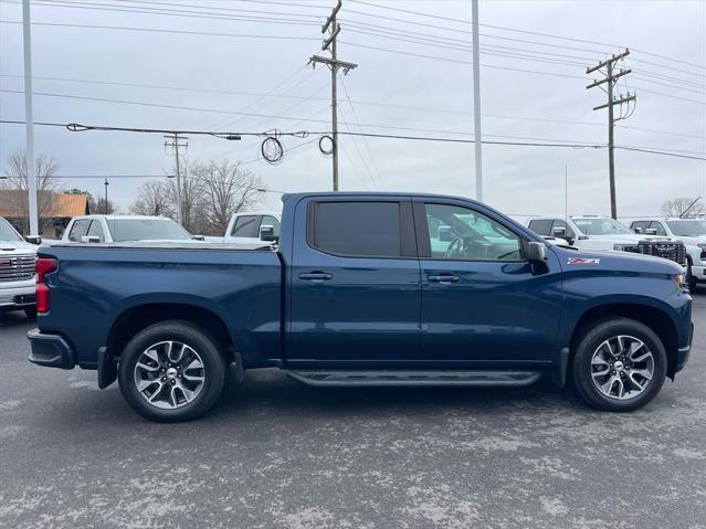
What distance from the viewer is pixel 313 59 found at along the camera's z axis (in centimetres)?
2381

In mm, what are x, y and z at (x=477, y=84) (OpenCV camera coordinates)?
(3633, -5240, 15887)

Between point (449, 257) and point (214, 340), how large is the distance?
213cm

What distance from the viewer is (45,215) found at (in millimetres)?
46214

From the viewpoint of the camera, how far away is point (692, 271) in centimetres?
1284

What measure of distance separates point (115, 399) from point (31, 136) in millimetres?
13757

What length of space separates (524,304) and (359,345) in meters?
1.44

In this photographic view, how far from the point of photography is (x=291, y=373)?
182 inches

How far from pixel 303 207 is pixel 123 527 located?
280cm

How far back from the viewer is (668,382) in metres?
5.73

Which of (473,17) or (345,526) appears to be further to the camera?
(473,17)

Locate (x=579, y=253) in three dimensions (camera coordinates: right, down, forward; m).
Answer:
(1.98, -0.10, 4.78)

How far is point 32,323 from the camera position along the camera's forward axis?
9.96 m

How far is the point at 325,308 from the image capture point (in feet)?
14.9

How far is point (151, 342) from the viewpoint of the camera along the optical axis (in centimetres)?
451

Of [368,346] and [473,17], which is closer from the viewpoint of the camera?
[368,346]

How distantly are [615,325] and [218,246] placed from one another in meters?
3.54

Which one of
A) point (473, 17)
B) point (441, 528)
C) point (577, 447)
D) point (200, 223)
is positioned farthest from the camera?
point (200, 223)

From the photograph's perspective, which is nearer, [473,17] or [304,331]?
[304,331]

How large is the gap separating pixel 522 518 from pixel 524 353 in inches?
71.8

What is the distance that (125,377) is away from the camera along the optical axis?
448 centimetres

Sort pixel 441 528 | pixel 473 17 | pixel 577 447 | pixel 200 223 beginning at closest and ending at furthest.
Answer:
1. pixel 441 528
2. pixel 577 447
3. pixel 473 17
4. pixel 200 223

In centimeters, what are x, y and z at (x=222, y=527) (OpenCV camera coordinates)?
(-72, 144, 300)
